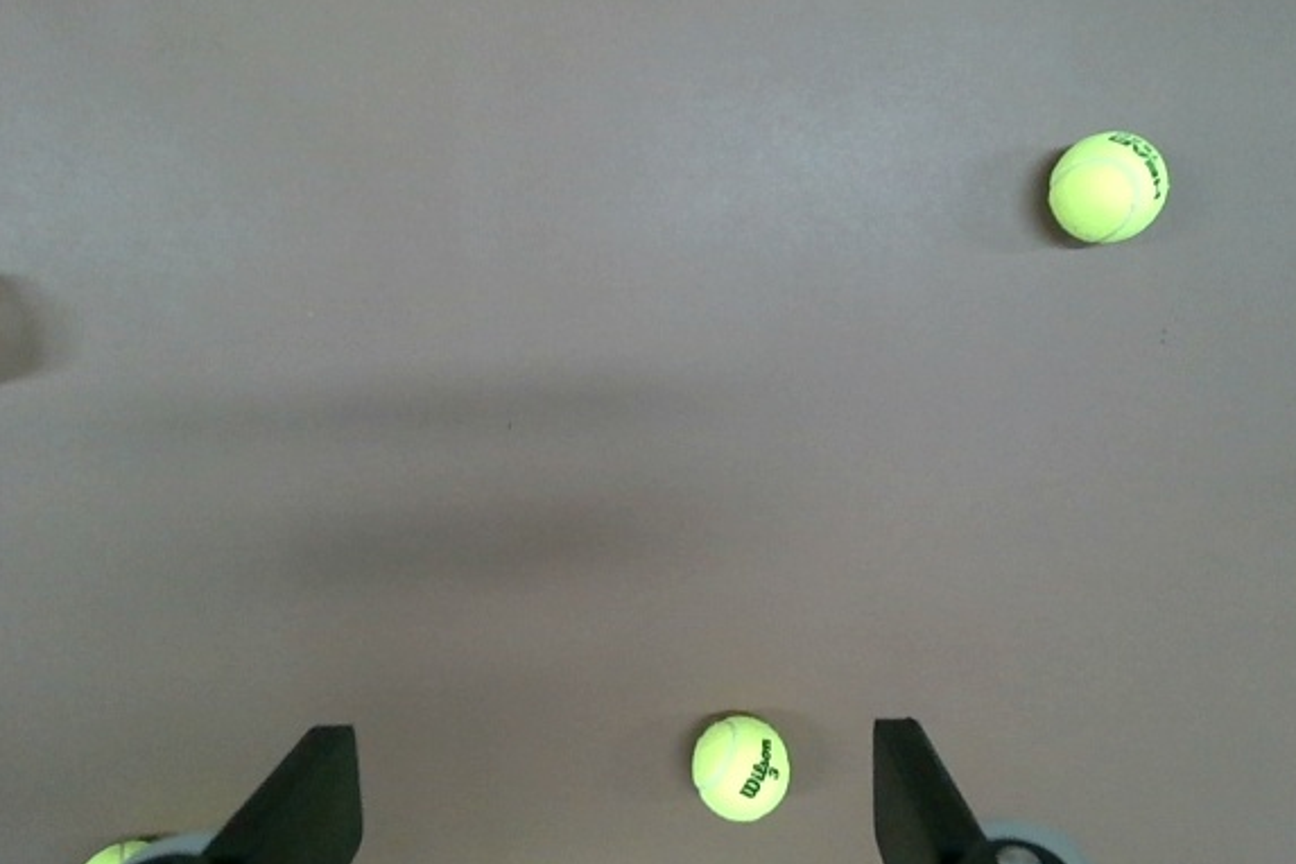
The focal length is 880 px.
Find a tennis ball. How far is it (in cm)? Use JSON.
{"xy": [1109, 179], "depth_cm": 52.1}
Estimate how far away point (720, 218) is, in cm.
58.0
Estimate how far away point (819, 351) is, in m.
0.595
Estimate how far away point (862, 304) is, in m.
0.589
